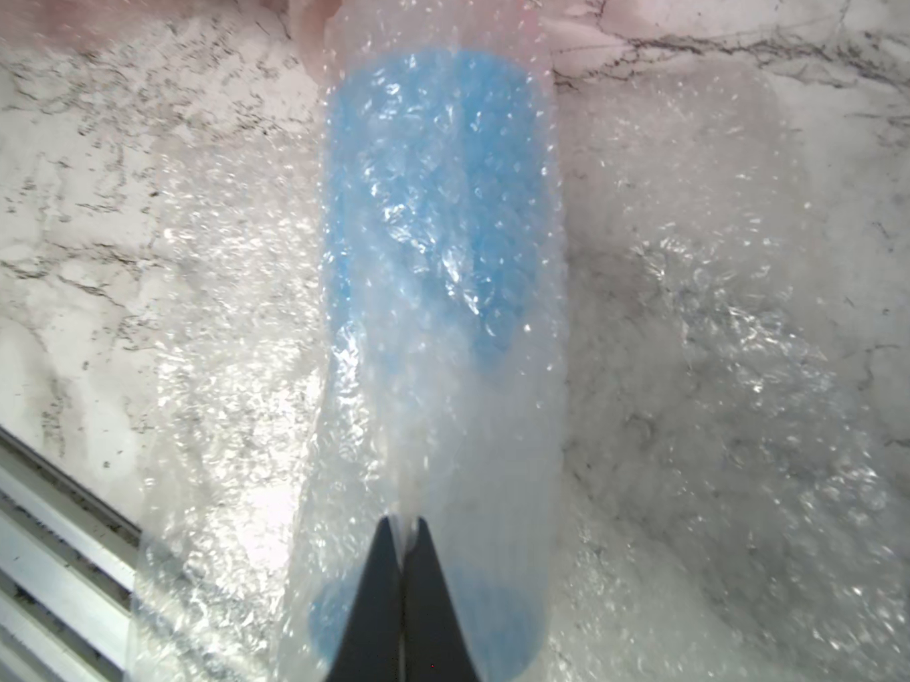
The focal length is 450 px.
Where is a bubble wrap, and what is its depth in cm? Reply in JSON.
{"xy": [724, 590], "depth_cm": 18.1}
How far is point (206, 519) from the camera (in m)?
0.218
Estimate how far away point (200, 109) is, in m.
0.257
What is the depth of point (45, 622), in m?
0.223
